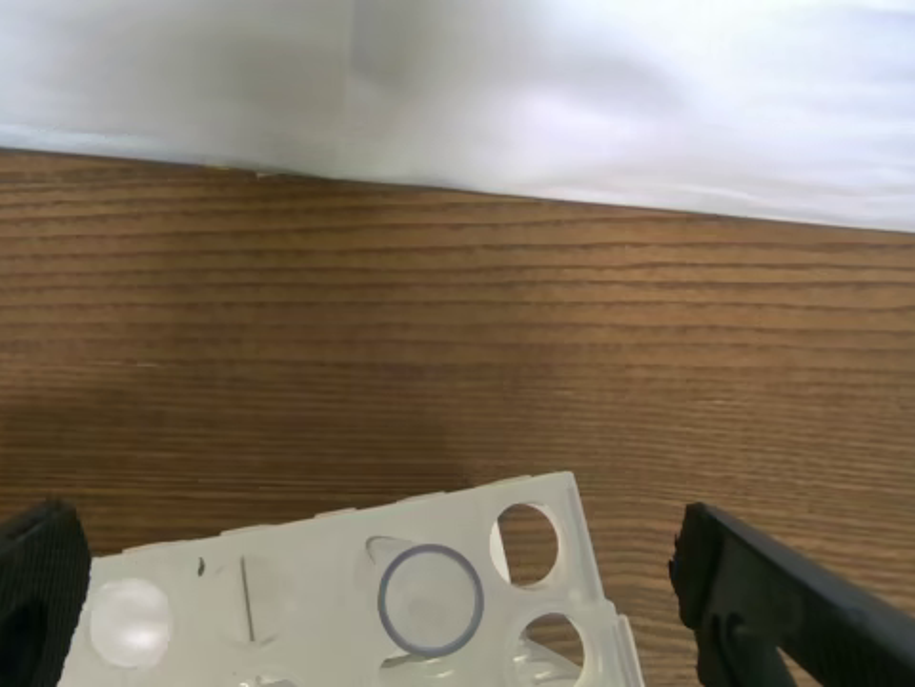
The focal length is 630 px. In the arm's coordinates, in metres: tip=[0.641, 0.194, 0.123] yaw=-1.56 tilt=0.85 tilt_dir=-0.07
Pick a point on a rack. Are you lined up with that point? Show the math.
Rack: at (344, 607)
Going straight down, the gripper lands at: (364, 550)
Error right in the image ~ -0.004 m
Error up in the image ~ -0.012 m
Image right, in the arm's axes = (cos(yaw), sin(yaw)) = (cos(-1.56), sin(-1.56)) = (0.011, -1.000)
Image up, in the arm's axes = (-sin(yaw), cos(yaw)) = (1.000, 0.011)
Move = error right * image right + error up * image up = -0.004 * (0.011, -1.000) + (-0.012) * (1.000, 0.011) = (-0.012, 0.004) m
Target = tip + move = (0.641, 0.194) + (-0.012, 0.004) = (0.629, 0.198) m
Distance to move = sqrt((-0.012)**2 + 0.004**2) = 0.013 m
Lined up (within 0.02 m)? 0.013 < 0.02, so yes
